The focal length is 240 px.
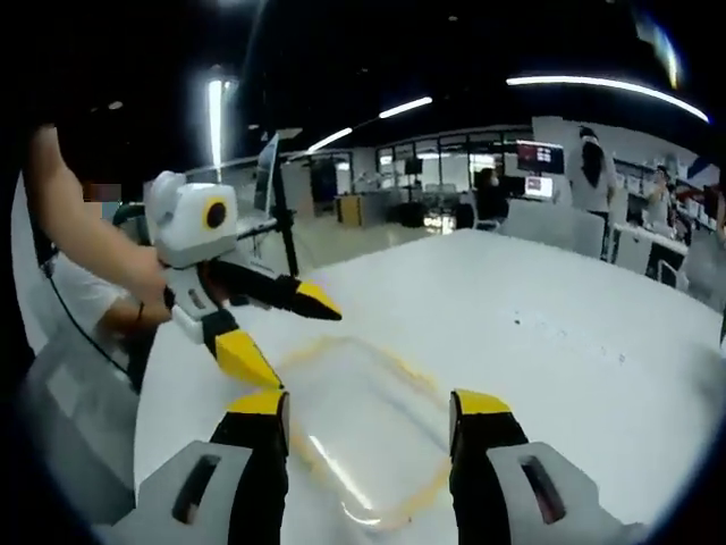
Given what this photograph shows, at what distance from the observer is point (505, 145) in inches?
158.55

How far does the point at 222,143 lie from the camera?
12.651ft

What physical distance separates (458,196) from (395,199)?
1.337 metres

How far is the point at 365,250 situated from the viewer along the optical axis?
3486 millimetres

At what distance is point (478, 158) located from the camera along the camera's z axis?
14.700 feet

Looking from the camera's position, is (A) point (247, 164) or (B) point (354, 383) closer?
(B) point (354, 383)

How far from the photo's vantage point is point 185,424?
0.195 m

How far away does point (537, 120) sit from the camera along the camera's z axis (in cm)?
313.6

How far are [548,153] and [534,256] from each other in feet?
8.277

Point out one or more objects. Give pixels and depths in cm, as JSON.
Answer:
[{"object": "container", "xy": [363, 426], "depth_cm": 21.4}]

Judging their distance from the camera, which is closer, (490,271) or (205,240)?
(205,240)

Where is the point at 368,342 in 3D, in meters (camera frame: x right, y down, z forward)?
(0.003, 0.093, 0.349)

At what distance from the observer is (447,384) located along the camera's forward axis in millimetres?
254

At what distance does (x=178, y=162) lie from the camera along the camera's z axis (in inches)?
144.81

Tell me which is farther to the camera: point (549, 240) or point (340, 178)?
point (340, 178)

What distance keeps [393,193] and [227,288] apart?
4978mm

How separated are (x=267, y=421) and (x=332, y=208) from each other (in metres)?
5.673

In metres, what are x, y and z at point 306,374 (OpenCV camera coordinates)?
(-0.078, 0.125, 0.293)
